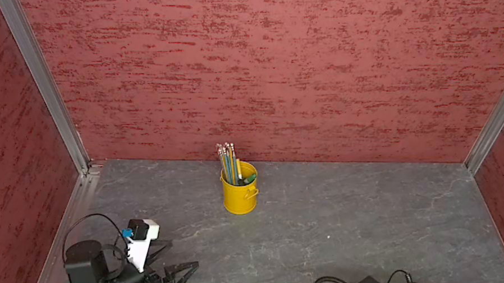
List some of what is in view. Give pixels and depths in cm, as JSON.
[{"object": "bundle of coloured pencils", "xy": [229, 163], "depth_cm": 103.9}, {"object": "yellow metal pencil bucket", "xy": [239, 199], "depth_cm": 105.9}]
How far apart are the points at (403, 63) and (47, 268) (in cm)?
104.9
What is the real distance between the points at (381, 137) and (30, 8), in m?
0.95
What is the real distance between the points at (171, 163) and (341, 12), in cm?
63.8
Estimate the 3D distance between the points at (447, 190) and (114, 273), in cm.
93.6
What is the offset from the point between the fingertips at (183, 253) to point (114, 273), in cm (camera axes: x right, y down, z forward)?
-10.8, 2.4, -9.1
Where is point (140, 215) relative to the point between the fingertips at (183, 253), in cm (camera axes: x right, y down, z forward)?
-17.2, -6.8, 28.7
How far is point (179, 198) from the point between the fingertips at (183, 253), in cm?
35.0
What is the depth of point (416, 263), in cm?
102.0
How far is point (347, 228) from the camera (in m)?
1.09
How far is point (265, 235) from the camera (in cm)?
107.0
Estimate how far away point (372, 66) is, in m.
1.00
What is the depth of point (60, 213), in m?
1.17
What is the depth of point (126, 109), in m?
1.12
